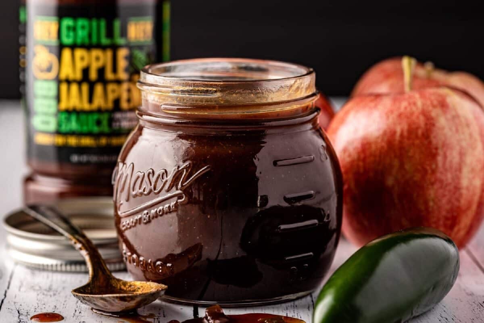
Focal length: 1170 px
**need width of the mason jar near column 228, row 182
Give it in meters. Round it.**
0.09

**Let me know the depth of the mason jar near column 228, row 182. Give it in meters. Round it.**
0.43

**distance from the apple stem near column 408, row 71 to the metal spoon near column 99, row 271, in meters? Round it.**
0.17

